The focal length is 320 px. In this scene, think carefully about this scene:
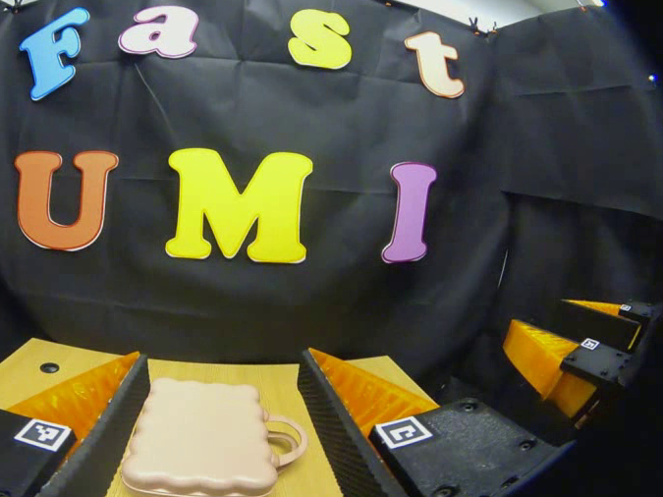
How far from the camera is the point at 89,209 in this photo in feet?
1.904

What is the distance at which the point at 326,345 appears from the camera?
867 millimetres

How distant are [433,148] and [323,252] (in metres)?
0.481

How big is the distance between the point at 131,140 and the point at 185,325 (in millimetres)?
556

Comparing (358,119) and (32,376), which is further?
(358,119)

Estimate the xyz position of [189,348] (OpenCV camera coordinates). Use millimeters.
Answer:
(-358, 314, 731)

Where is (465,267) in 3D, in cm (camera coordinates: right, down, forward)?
(44.6, 7.7, 96.1)

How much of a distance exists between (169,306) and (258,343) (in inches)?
10.41

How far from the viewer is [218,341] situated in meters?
0.754

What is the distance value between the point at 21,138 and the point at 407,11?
1.314 metres

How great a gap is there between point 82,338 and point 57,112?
726 mm

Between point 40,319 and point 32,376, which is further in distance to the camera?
point 40,319

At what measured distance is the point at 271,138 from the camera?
0.710 m

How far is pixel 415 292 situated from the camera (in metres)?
0.925

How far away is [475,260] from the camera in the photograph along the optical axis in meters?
0.963

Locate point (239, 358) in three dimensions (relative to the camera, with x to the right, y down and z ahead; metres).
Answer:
(-0.233, 0.349, 0.787)

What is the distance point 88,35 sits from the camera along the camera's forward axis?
46.7 centimetres

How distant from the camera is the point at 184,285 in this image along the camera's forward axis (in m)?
0.694

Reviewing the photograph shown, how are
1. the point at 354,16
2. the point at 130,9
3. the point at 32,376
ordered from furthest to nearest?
1. the point at 354,16
2. the point at 130,9
3. the point at 32,376

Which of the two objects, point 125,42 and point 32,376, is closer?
point 32,376

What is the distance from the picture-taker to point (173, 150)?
63.1 centimetres

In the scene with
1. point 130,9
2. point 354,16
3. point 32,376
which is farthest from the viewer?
point 354,16

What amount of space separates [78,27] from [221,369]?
121.6 cm
